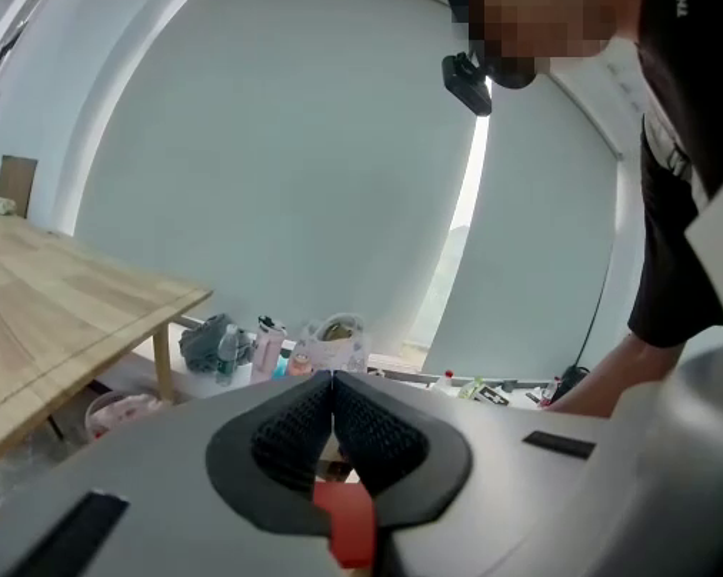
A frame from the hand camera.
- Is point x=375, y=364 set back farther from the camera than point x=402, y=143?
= yes
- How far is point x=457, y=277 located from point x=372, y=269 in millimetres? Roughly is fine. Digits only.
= 401
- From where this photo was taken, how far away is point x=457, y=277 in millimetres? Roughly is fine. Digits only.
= 964
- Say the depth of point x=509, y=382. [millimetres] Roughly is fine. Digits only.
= 1286
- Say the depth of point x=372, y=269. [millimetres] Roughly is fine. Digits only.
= 901
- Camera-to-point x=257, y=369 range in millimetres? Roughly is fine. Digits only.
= 665
